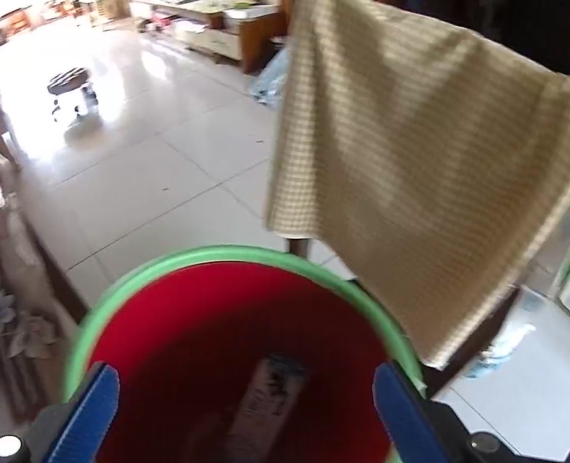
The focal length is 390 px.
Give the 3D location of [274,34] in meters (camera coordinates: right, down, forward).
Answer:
(-0.044, -1.313, 2.338)

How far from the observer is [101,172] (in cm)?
173.7

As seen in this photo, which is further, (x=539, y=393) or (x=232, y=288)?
(x=539, y=393)

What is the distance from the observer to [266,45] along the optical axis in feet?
7.75

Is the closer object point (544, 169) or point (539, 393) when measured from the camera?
point (544, 169)

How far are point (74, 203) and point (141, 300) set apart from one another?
5.134ft

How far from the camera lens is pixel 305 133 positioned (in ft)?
1.71

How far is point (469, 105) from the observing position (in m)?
0.36

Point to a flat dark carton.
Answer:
(264, 412)

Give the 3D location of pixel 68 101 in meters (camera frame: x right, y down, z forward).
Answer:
(-1.458, -0.933, 2.266)

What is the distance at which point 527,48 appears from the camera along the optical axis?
8.388ft

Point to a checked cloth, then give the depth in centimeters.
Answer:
(425, 146), 41.5 centimeters

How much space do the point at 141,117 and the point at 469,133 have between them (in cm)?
209.6

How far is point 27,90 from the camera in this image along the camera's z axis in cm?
263.2

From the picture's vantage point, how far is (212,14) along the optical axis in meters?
2.34

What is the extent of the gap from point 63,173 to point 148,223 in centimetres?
71.8

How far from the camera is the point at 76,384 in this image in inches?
8.60

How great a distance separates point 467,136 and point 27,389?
50.0 cm

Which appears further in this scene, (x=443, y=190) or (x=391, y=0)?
(x=391, y=0)
